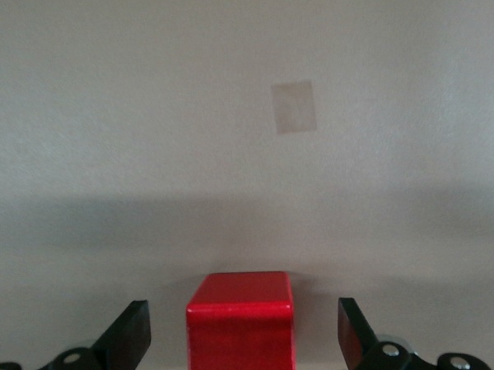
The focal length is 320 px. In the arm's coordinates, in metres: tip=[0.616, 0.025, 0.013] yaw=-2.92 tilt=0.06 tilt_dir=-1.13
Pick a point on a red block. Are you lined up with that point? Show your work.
Red block: at (239, 312)
Where the gripper would land: (246, 305)
Error right in the image ≈ -0.002 m
Error up in the image ≈ 0.006 m (measured in the arm's xy plane; from this camera angle, the point appears below the landing spot)
Image right, in the arm's axes = (cos(yaw), sin(yaw)) = (cos(-2.92), sin(-2.92)) = (-0.976, -0.220)
Image up, in the arm's axes = (-sin(yaw), cos(yaw)) = (0.220, -0.976)
Move = error right × image right + error up × image up = -0.002 × (-0.976, -0.220) + 0.006 × (0.220, -0.976) = (0.003, -0.005) m
Goal = tip + move = (0.616, 0.025) + (0.003, -0.005) = (0.619, 0.020) m
Length of the move = √(0.003² + (-0.005)²) = 0.006 m
Lined up (within 0.02 m)? 0.006 < 0.02, so yes
